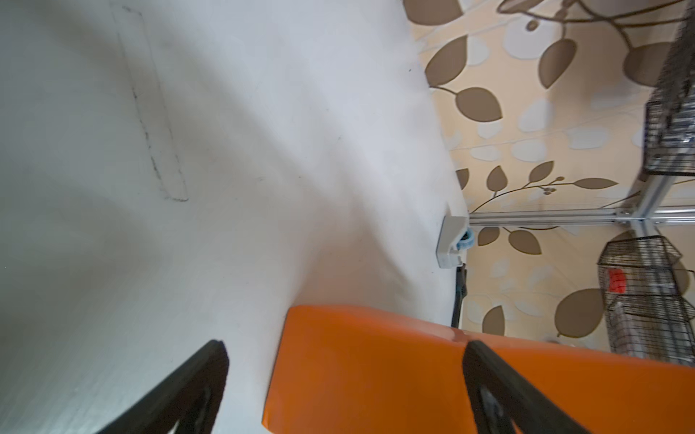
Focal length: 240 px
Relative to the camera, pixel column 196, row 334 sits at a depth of 13.8 cm.
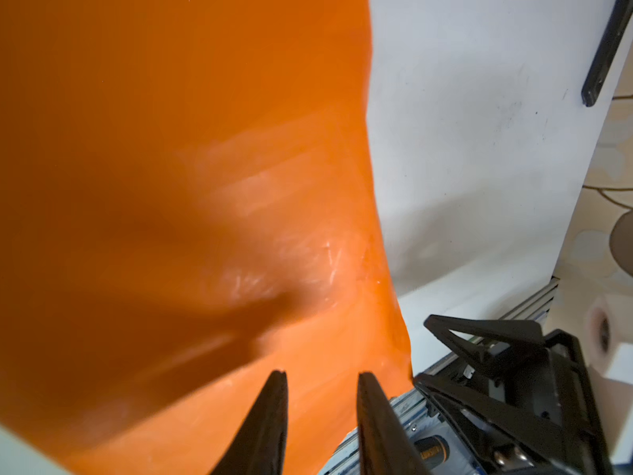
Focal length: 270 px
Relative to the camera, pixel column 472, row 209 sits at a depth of 28.5 cm.
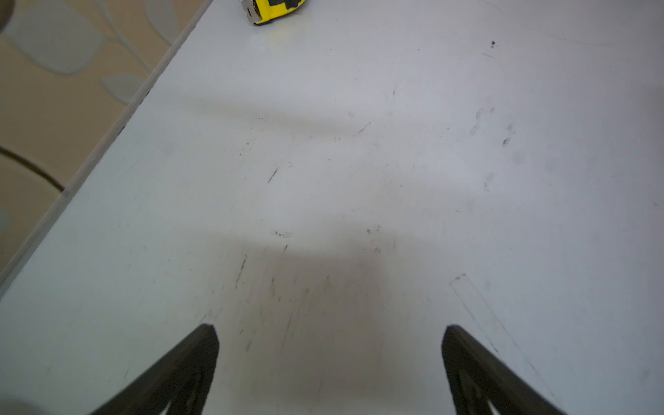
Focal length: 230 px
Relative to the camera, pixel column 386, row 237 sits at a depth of 15.8 cm.
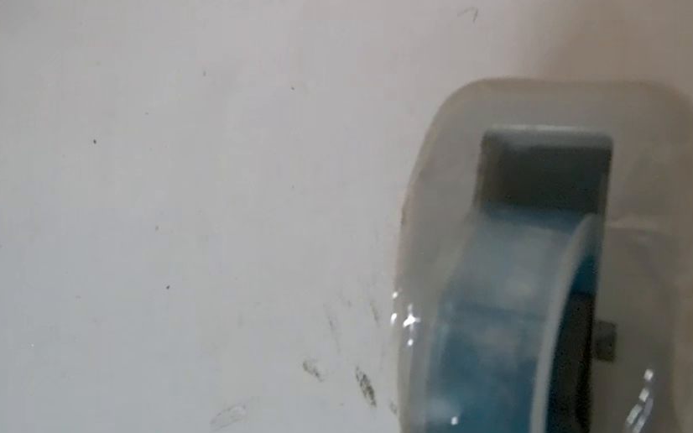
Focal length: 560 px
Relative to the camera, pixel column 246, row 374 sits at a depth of 18.5 cm.
